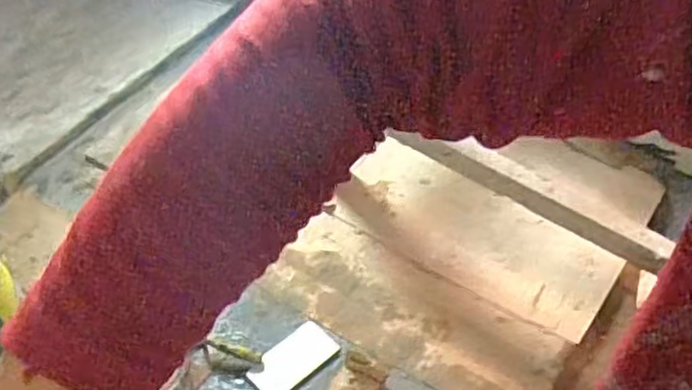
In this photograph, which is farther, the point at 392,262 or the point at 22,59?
the point at 22,59

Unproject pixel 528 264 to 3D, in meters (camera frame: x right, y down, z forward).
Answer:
(0.433, 0.165, 1.654)

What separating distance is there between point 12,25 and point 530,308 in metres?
1.68

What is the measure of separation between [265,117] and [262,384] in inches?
48.98

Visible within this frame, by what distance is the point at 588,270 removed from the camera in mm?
1634

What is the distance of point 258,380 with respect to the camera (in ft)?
4.76

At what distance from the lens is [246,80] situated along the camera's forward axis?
0.921 feet

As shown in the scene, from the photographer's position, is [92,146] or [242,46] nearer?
[242,46]

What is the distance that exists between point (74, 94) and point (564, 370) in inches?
60.58

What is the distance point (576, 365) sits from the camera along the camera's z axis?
1.43 meters

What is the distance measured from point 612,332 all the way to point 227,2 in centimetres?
164.5

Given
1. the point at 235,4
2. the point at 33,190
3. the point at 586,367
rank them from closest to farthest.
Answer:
the point at 586,367 → the point at 33,190 → the point at 235,4

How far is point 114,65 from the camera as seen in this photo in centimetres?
229.1

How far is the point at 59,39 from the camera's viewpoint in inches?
87.32

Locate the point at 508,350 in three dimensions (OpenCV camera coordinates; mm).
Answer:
(357, 340, 1519)

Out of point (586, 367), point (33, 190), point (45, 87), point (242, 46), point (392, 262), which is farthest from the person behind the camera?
point (45, 87)

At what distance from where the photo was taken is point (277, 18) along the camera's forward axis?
0.28 metres

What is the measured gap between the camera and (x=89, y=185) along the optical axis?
1967mm

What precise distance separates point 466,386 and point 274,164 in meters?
1.27

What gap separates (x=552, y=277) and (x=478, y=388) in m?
0.34

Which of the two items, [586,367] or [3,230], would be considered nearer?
[586,367]

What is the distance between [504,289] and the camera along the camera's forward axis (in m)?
1.62

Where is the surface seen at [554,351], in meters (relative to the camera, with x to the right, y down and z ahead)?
(0.457, 0.343, 1.512)
